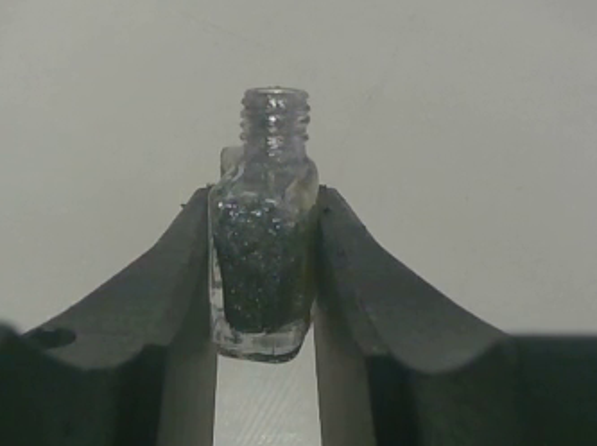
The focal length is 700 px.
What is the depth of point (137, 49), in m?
0.606
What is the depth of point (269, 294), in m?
0.115
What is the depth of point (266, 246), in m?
0.115
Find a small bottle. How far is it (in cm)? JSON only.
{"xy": [262, 201], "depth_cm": 11.5}
